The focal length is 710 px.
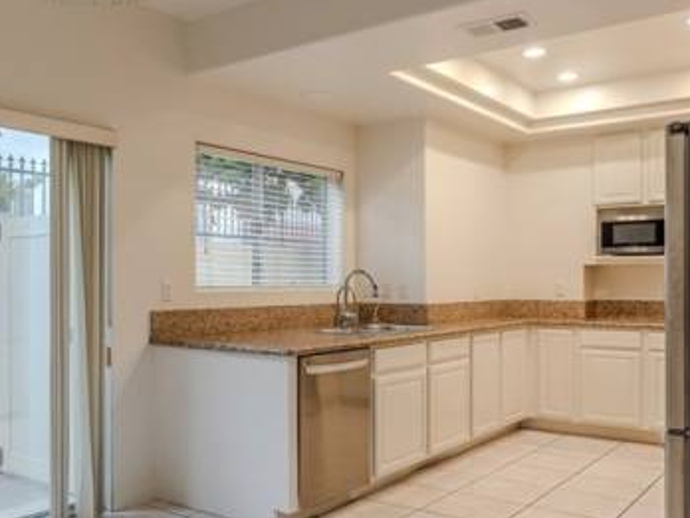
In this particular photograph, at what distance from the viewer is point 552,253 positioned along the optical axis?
20.4 feet

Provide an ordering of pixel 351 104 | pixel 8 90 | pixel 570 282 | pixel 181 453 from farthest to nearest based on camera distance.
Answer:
1. pixel 570 282
2. pixel 351 104
3. pixel 181 453
4. pixel 8 90

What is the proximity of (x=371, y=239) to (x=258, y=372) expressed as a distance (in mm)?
2227

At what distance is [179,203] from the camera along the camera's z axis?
163 inches

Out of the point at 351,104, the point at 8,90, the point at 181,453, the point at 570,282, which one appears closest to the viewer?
the point at 8,90

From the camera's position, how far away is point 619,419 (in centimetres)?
552

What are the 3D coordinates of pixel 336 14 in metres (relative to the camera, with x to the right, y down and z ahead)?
(-0.06, -1.23, 3.69)

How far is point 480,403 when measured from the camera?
5201 millimetres

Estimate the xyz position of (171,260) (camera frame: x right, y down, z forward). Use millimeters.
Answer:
(-1022, 15, 4076)

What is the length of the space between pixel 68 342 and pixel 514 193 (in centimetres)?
424

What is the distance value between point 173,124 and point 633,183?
368 centimetres

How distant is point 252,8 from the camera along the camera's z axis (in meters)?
3.97

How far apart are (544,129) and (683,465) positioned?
3.83m

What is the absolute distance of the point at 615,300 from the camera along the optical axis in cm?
618

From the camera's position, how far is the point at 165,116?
4.10 meters

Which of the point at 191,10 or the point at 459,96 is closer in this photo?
the point at 191,10

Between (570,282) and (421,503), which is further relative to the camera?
(570,282)

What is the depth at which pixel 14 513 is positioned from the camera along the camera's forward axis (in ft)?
11.3

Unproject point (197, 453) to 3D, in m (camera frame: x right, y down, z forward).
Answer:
(-0.82, 1.07, 3.83)

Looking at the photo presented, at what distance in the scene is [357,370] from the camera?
12.9ft

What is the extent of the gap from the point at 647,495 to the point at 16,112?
3972 mm

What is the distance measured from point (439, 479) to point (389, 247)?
1810 millimetres
